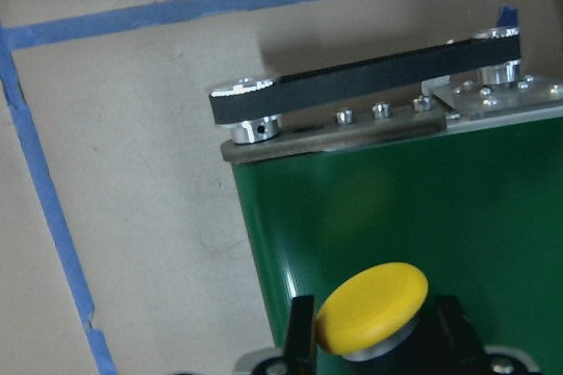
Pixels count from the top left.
Please estimate the real-world length of the yellow button, taking its longest visible dimension.

approximately 3.7 centimetres

the depth at the yellow button?

approximately 13.9 centimetres

